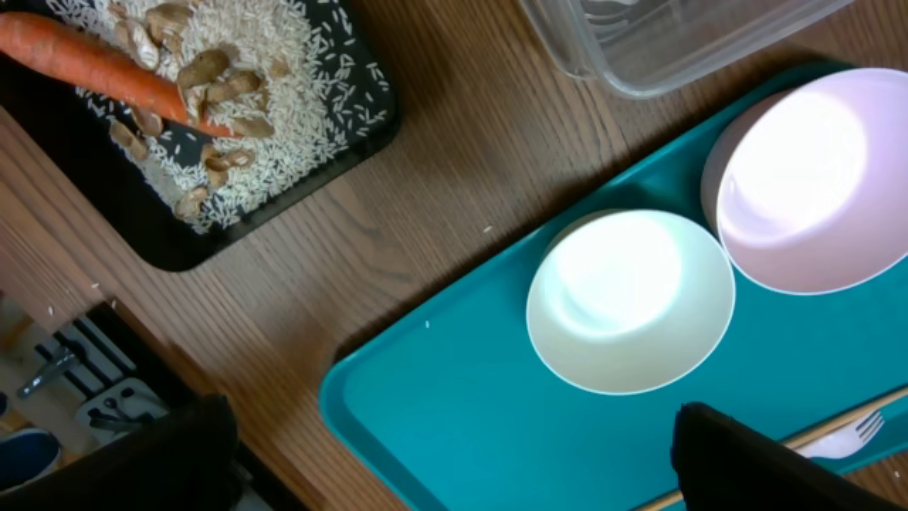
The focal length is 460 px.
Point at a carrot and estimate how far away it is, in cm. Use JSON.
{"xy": [64, 54], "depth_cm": 24.7}
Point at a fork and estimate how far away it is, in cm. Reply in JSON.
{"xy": [843, 442], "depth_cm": 35.0}
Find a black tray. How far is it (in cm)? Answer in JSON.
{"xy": [39, 100], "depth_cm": 27.3}
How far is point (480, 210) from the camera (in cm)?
30.1
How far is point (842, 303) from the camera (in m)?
0.317
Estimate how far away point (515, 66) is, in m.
0.269
